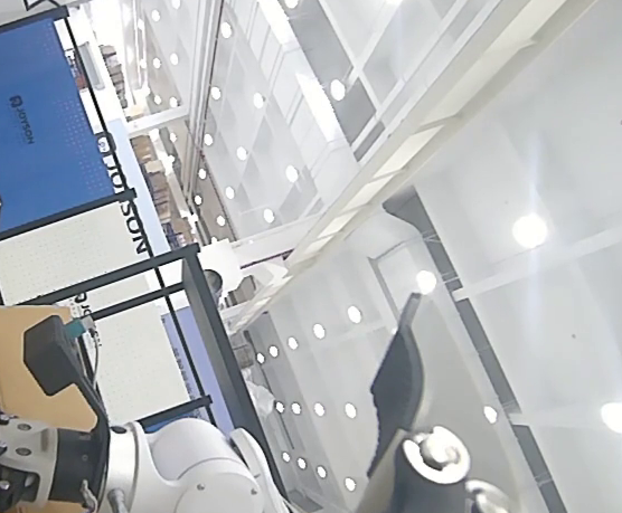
Q: What is the true 3D distance from the spot at [600, 63] to the spot at [587, 192]? Report lengths in metres. Reply in plain English.
A: Straight line: 1.00 m.
Q: Tell me the distance from the camera to the spot at [600, 63]. Report lengths in metres. Reply in plain English.
A: Approximately 4.84 m.
Q: Estimate the distance from the camera to the spot at [144, 362]. Report lengths in metres. Reply in plain English.
A: Its depth is about 3.04 m.
Q: Need depth of the spot at [555, 206] from the camera. Report lengths in metres. Reply in plain English.
A: It's roughly 5.28 m from the lens.
